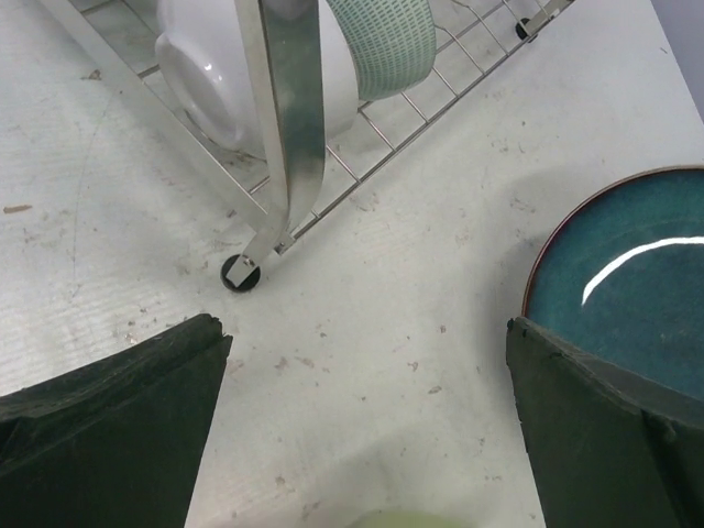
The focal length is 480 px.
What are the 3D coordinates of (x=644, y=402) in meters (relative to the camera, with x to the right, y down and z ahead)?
(0.049, 0.023, 0.077)

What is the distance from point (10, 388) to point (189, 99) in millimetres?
169

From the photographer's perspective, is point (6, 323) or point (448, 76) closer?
point (6, 323)

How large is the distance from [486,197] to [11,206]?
326 millimetres

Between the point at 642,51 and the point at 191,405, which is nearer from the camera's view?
the point at 191,405

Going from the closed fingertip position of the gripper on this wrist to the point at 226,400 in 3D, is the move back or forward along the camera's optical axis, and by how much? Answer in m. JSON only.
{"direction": "forward", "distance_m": 0.133}

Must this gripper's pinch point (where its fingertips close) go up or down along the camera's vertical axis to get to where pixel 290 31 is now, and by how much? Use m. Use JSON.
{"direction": "up", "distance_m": 0.076}

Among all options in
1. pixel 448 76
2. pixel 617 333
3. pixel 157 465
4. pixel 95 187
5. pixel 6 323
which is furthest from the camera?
pixel 448 76

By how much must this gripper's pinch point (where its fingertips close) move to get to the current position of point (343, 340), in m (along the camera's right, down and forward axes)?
(-0.009, 0.032, 0.170)

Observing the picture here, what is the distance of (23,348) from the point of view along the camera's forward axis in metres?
0.250

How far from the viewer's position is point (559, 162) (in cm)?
44.5

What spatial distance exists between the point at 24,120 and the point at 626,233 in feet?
1.231

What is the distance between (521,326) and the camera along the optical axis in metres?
0.131

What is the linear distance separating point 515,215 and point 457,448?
0.657 ft

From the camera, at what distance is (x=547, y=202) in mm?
426

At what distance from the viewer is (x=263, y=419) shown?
0.287 m

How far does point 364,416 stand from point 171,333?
0.693 ft

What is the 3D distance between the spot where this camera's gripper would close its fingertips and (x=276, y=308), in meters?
0.165

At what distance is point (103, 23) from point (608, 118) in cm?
46.9

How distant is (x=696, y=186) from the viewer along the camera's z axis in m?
0.295

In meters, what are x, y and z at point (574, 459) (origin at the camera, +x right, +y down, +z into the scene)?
(0.045, 0.039, 0.092)

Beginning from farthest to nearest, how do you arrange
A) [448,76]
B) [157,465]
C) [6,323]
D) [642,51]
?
[642,51]
[448,76]
[6,323]
[157,465]

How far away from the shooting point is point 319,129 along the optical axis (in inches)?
5.95

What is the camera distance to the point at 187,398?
0.401 ft

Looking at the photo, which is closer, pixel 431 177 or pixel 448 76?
pixel 431 177

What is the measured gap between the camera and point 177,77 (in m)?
0.225

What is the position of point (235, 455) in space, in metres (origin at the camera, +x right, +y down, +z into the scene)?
(-0.067, 0.111, 0.277)
